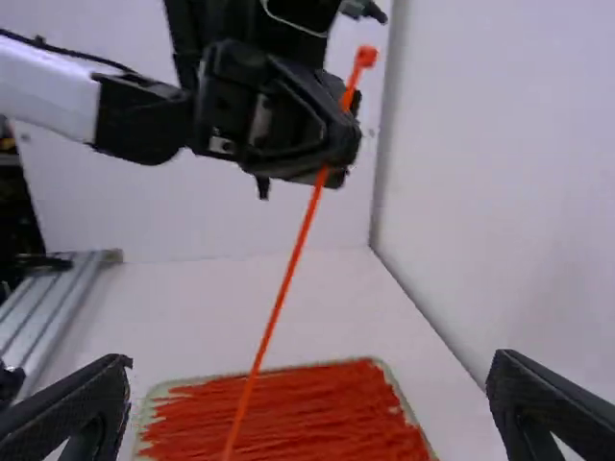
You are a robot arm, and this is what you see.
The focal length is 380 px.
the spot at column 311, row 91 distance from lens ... 18.3cm
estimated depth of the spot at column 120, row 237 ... 86.3cm
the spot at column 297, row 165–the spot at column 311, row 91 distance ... 3.6cm
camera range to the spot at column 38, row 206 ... 80.0cm
